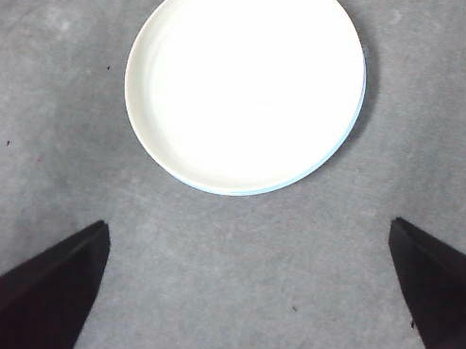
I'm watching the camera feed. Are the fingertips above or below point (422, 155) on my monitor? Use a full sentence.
The fingertips appear below point (422, 155) in the shot.
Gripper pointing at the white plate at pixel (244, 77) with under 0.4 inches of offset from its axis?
no
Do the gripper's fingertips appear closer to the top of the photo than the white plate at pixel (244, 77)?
No.
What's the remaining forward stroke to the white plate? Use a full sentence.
Projected onto the approach axis, the distance from the fingertips to the white plate comes to 10.7 inches.
